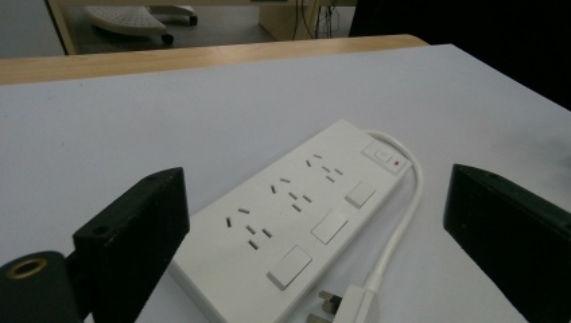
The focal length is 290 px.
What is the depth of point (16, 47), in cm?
106.9
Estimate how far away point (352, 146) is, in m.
0.276
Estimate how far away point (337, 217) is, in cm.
21.3
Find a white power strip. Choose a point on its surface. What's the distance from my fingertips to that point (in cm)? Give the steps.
Where the fingertips would meet: pixel (312, 178), depth: about 11.2 cm
White power strip: pixel (268, 237), depth: about 19.2 cm
Forward = object depth - fingertip depth = 19.2 - 11.2 = 8.0 cm
Right of the fingertips: about -2.1 cm
Down from the fingertips: about 4.4 cm
Straight-line distance = sqrt(forward^2 + right^2 + down^2) = sqrt(8.0^2 + (-2.1)^2 + 4.4^2) = 9.4 cm
